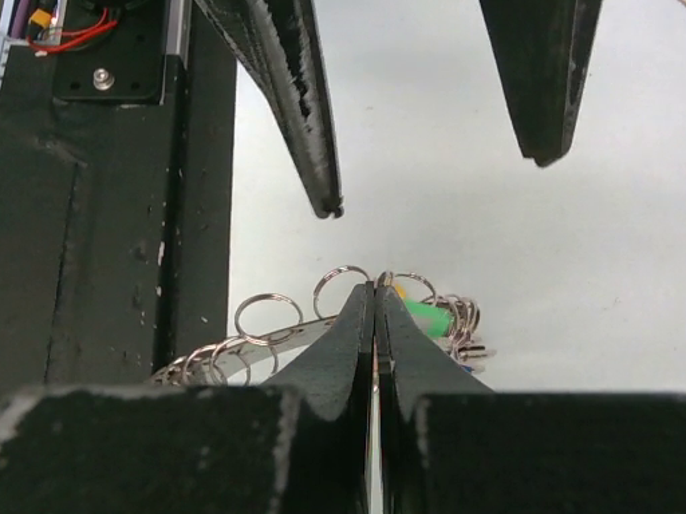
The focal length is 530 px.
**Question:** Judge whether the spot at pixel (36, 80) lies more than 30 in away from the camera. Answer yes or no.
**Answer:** No.

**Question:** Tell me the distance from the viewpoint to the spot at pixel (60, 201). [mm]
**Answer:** 351 mm.

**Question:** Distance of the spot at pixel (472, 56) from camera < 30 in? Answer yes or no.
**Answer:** Yes.

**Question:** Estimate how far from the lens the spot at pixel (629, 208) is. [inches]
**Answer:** 14.1 in.

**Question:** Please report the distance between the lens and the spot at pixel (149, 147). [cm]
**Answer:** 36.3 cm.

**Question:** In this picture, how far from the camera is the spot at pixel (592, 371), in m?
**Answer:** 0.327 m.

